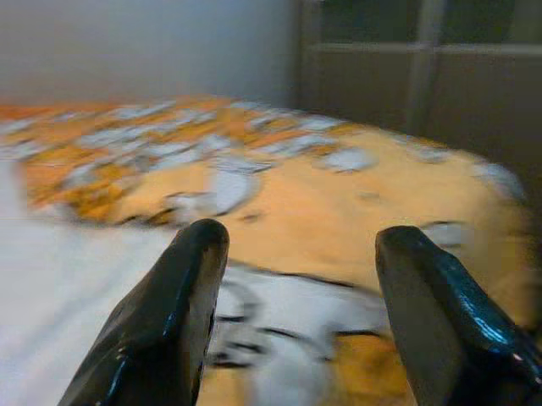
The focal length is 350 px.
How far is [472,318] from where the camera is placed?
0.062 m

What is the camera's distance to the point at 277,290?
397 mm

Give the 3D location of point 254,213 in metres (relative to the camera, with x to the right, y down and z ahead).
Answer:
(-0.028, 0.015, 0.477)

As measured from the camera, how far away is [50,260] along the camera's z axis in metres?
0.458

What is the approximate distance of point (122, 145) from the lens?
86.6 centimetres

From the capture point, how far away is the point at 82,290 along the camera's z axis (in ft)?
1.332

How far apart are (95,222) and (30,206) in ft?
0.480

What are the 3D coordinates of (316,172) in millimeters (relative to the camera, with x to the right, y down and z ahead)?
(69, -51, 573)

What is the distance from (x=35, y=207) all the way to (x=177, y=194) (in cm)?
26.0

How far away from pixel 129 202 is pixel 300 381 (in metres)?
0.358

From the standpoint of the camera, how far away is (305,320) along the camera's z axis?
0.383 metres

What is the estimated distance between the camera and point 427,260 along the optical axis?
0.079 m

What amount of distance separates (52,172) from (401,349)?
79.9 cm

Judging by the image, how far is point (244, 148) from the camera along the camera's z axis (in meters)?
0.839

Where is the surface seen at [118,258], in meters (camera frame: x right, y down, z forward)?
(-0.208, 0.074, 0.459)

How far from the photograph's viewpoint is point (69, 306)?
1.256 ft

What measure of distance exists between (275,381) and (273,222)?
19.6cm

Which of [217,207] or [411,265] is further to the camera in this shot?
[217,207]

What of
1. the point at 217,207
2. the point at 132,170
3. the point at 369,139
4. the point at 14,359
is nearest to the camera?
the point at 14,359

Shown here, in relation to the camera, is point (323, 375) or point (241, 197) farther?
point (241, 197)

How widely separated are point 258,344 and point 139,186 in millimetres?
339

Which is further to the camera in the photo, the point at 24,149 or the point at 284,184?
the point at 24,149

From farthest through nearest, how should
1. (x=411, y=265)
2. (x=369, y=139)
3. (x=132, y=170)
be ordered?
(x=369, y=139) → (x=132, y=170) → (x=411, y=265)
